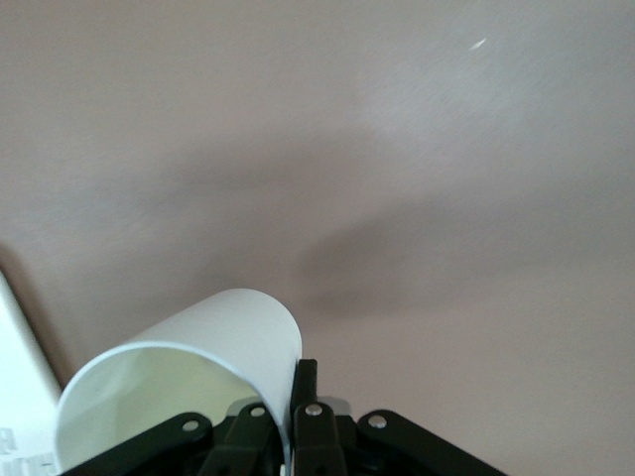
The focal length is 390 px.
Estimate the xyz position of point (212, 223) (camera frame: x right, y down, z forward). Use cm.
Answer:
(-6.9, -1.0, 24.7)

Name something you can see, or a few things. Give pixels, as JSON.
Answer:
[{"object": "cup", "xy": [202, 361]}]

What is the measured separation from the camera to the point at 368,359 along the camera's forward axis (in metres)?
0.264

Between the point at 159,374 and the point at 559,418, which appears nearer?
the point at 159,374

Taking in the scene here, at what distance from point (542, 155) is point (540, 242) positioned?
0.053 m

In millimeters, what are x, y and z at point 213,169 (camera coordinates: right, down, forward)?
(-66, -44, 239)

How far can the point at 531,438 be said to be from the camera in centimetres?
26.9

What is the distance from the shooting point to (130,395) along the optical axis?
15.2cm

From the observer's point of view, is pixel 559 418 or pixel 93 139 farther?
pixel 559 418

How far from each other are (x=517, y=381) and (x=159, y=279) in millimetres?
253

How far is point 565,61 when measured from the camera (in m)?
0.211

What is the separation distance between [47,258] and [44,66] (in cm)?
12.3

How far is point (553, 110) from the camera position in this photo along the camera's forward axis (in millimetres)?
218

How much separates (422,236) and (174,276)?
0.542ft

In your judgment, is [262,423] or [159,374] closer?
[262,423]

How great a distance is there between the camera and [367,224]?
24.1cm

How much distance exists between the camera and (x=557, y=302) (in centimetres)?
24.5

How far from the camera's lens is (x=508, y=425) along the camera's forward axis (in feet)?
0.879
